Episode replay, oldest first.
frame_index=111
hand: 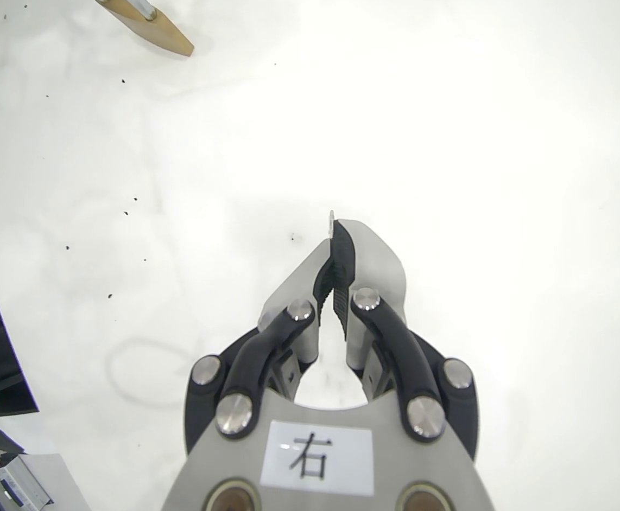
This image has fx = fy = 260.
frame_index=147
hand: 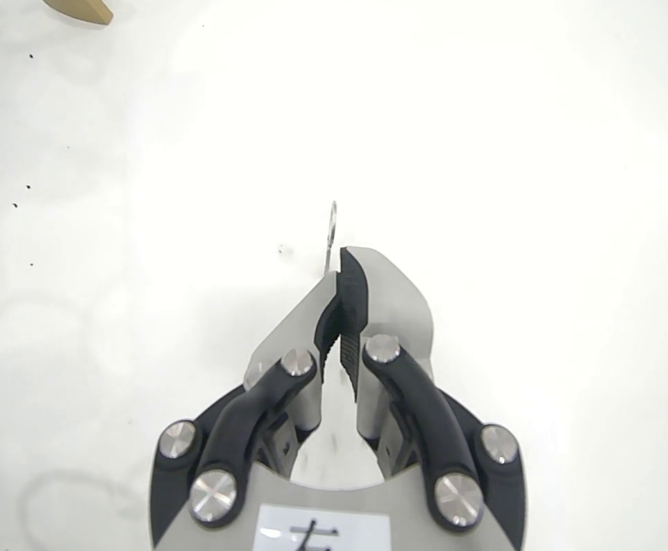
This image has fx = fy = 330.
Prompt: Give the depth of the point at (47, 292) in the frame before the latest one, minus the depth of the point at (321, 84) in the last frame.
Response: 1.2 inches

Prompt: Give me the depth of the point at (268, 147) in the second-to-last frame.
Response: roughly 6.2 inches

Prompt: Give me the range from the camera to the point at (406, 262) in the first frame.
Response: roughly 6.4 inches

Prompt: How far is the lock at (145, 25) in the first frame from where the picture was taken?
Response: roughly 4.9 inches

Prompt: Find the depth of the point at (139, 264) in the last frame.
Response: roughly 6.2 inches

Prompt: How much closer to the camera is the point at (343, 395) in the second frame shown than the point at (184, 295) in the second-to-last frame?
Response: 1.0 inches

